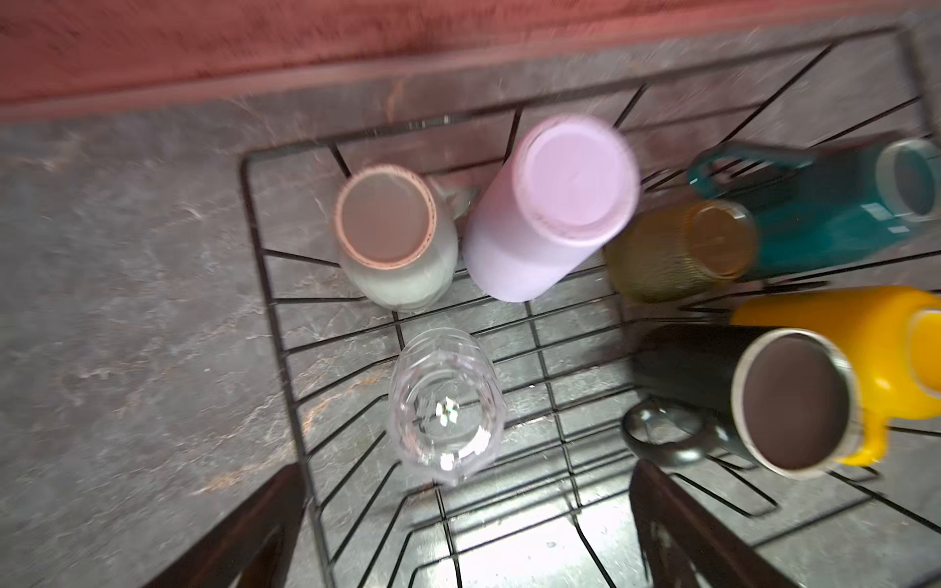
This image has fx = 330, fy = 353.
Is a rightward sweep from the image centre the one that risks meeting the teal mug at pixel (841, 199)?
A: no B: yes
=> B
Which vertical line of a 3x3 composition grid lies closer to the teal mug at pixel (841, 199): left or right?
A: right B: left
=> A
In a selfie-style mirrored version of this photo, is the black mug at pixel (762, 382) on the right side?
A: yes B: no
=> B
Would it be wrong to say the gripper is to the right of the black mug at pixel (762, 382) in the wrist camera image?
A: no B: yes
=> B
